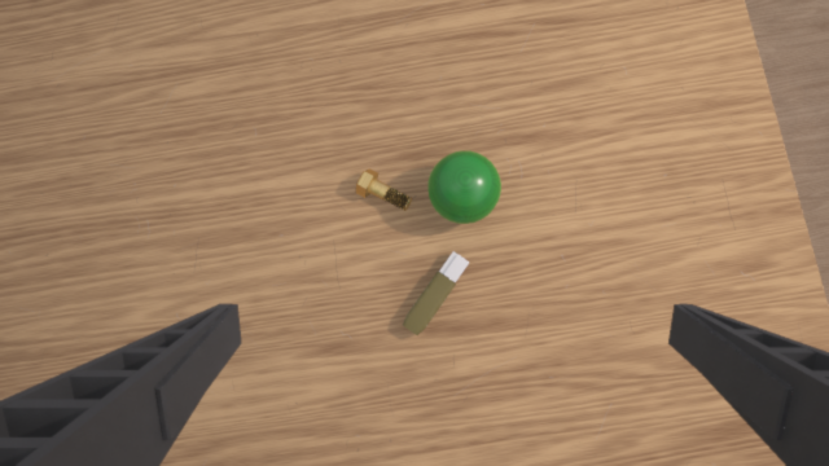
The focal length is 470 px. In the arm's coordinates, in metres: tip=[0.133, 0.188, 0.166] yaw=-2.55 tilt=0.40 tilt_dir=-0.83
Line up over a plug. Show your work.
Plug: at (434, 294)
Going straight down, the gripper lands at: (447, 308)
Offset right in the image ≈ -0.007 m
Offset up in the image ≈ 0.009 m
Image right, in the arm's axes = (cos(yaw), sin(yaw)) = (cos(-2.55), sin(-2.55)) = (-0.830, -0.558)
Image up, in the arm's axes = (-sin(yaw), cos(yaw)) = (0.558, -0.830)
Move = offset right · image right + offset up · image up = -0.007 · (-0.830, -0.558) + 0.009 · (0.558, -0.830) = (0.011, -0.004) m
Target = tip + move = (0.133, 0.188) + (0.011, -0.004) = (0.144, 0.184) m
Distance to move = √(0.011² + (-0.004)²) = 0.012 m
Lined up already (within 0.02 m)? 0.012 < 0.02, so yes
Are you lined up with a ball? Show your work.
Ball: at (464, 187)
Going straight down, the gripper lands at: (447, 308)
Offset right in the image ≈ 0.009 m
Offset up in the image ≈ 0.066 m
Image right, in the arm's axes = (cos(yaw), sin(yaw)) = (cos(-2.55), sin(-2.55)) = (-0.830, -0.558)
Image up, in the arm's axes = (-sin(yaw), cos(yaw)) = (0.558, -0.830)
Move = offset right · image right + offset up · image up = 0.009 · (-0.830, -0.558) + 0.066 · (0.558, -0.830) = (0.029, -0.060) m
Target = tip + move = (0.133, 0.188) + (0.029, -0.060) = (0.162, 0.128) m
Distance to move = √(0.029² + (-0.060)²) = 0.067 m
Lined up (within 0.02 m)? 0.067 ≥ 0.02, so no
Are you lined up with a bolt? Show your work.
Bolt: at (381, 190)
Going straight down, the gripper lands at: (447, 308)
Offset right in the image ≈ -0.040 m
Offset up in the image ≈ 0.071 m
Image right, in the arm's axes = (cos(yaw), sin(yaw)) = (cos(-2.55), sin(-2.55)) = (-0.830, -0.558)
Image up, in the arm's axes = (-sin(yaw), cos(yaw)) = (0.558, -0.830)
Move = offset right · image right + offset up · image up = -0.040 · (-0.830, -0.558) + 0.071 · (0.558, -0.830) = (0.073, -0.037) m
Target = tip + move = (0.133, 0.188) + (0.073, -0.037) = (0.206, 0.151) m
Distance to move = √(0.073² + (-0.037)²) = 0.082 m
Lined up (within 0.02 m)? 0.082 ≥ 0.02, so no
